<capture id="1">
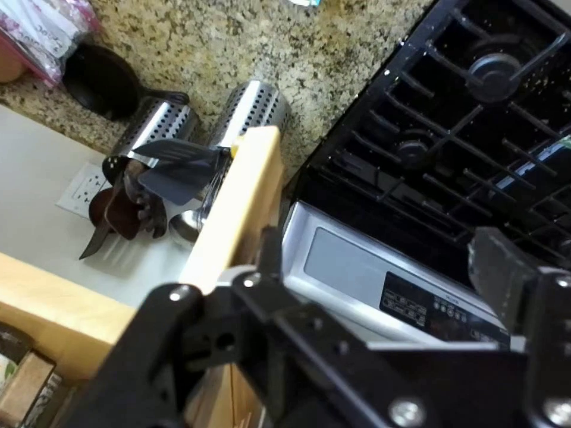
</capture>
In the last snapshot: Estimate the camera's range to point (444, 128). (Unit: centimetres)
Around 74.3 cm.
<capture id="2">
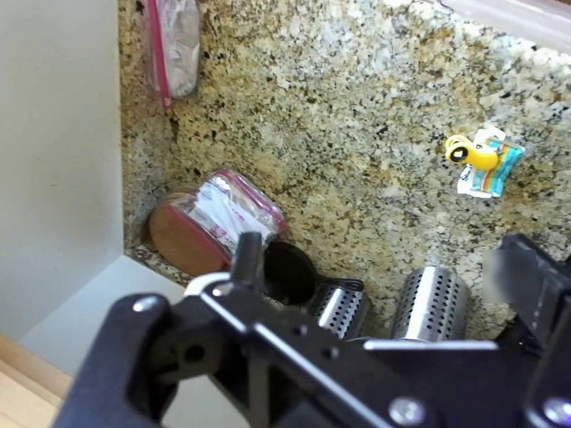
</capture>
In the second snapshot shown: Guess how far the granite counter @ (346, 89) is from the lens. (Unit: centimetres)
Around 67.2 cm.
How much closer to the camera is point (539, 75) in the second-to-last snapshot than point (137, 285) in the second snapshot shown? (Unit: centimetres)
28.8 cm.
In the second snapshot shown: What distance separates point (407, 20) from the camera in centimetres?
Around 58.5 cm.
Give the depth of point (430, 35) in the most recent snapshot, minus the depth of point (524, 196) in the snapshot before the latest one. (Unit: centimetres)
-24.2 cm.
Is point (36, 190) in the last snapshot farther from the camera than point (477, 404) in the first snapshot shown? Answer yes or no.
Yes.
